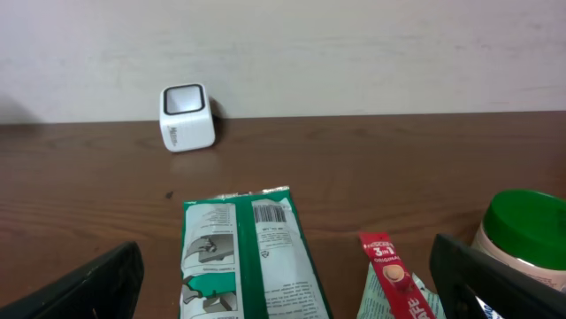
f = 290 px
how far is the green-lidded jar at (522, 231) off the gripper centerline, left or right? [cm] Use signs: + is right.

+17.7

how far is the red sachet at (408, 301) off the gripper centerline, left or right? [cm] Use signs: + is right.

+9.8

how far is the white barcode scanner at (186, 114) off the gripper centerline, left or right? [cm] Count right as positive.

-16.4

